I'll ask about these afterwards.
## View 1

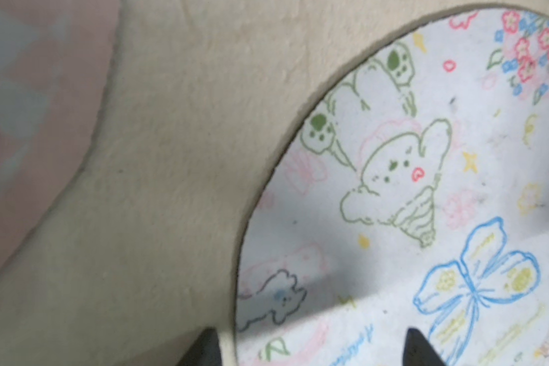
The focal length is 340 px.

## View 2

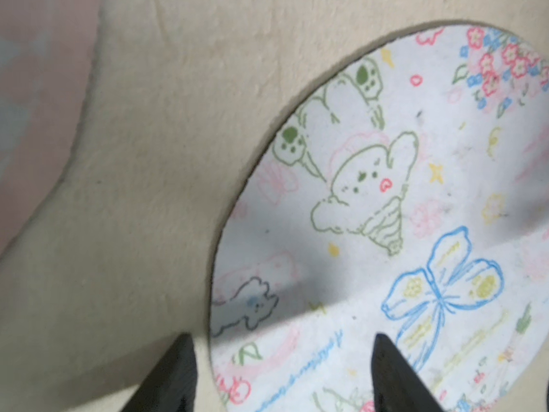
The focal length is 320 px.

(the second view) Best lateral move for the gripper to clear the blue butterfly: left.
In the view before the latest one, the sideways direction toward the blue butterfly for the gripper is right.
